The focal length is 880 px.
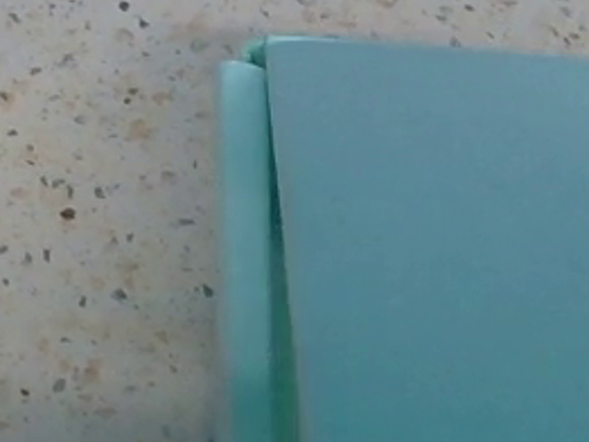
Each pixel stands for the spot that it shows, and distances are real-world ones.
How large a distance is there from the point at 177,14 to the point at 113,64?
0.017m

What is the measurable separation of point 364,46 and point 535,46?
0.039 m

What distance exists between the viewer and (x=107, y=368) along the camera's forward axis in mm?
144

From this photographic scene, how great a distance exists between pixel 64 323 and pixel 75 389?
0.037ft

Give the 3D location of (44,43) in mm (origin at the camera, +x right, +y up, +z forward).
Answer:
(-47, 33, 169)

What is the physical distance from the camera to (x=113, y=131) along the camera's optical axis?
16.3cm

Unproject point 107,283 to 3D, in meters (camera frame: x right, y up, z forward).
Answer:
(-0.031, -0.011, 0.150)

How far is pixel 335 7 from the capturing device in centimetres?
18.2

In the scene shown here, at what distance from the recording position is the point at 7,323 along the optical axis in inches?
5.73

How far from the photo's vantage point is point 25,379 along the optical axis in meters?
0.142

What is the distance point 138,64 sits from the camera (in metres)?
0.170

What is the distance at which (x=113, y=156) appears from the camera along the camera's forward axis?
0.161 m

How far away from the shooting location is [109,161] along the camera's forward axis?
6.31 inches

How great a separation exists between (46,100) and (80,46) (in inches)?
0.52

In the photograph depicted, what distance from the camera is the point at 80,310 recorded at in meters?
0.148

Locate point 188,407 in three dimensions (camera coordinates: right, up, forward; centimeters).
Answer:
(-1.7, -3.0, 14.3)
